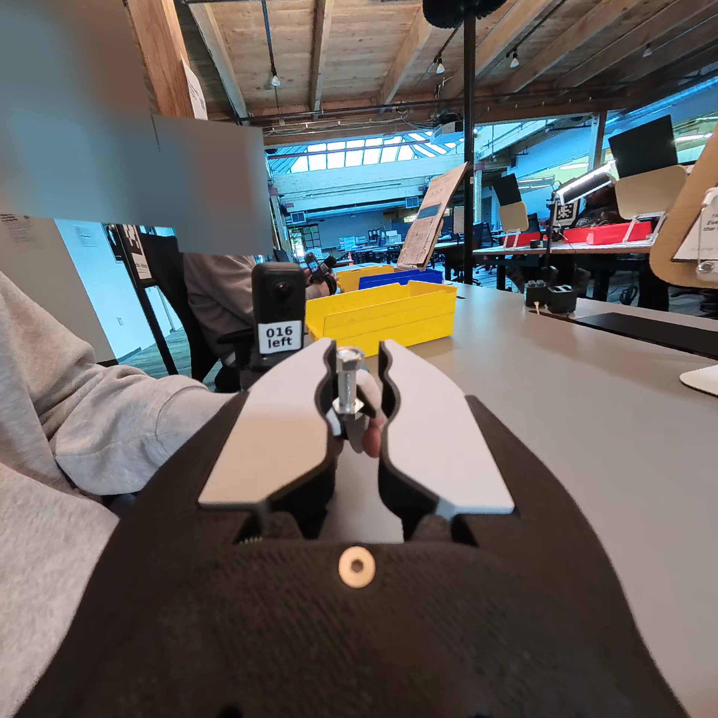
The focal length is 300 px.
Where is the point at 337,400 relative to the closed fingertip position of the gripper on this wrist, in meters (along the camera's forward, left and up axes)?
(0.025, 0.012, -0.031)

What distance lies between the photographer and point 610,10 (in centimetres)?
379.3

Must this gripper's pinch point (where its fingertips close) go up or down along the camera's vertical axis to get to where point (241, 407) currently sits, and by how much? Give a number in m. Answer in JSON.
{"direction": "down", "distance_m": 0.021}

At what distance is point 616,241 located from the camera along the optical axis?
1.872 m

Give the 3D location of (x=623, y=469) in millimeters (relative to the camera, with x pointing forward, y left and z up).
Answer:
(260, -229, -95)

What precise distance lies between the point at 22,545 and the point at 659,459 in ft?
1.618

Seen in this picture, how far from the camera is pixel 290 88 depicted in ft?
15.371

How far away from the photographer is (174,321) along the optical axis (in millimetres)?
4684

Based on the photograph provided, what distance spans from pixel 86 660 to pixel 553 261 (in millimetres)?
2781

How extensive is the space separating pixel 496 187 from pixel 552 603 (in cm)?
313.4

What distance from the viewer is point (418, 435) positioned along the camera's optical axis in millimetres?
81

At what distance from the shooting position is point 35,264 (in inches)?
113.66

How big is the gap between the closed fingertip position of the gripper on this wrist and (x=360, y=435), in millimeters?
87

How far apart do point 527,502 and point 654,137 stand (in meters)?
2.217

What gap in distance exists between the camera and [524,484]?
0.069 metres

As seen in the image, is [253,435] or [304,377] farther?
[304,377]

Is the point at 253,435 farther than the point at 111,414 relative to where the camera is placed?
No

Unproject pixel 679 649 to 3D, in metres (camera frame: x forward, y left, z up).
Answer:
(0.151, -0.161, -0.146)

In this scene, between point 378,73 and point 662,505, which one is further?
point 378,73

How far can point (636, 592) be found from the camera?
0.578ft

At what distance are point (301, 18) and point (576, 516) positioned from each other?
5179 mm

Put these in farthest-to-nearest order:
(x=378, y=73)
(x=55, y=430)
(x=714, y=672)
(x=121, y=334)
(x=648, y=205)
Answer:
(x=378, y=73) > (x=121, y=334) > (x=648, y=205) > (x=55, y=430) > (x=714, y=672)

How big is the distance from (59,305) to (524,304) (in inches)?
163.96

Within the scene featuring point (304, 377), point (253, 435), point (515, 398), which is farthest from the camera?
point (515, 398)

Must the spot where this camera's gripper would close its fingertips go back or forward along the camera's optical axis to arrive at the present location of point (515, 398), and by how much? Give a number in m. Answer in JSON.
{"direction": "forward", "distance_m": 0.243}

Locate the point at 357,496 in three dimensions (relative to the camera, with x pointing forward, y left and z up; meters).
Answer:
(0.272, 0.001, -0.124)

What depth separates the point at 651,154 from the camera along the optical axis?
1487 mm
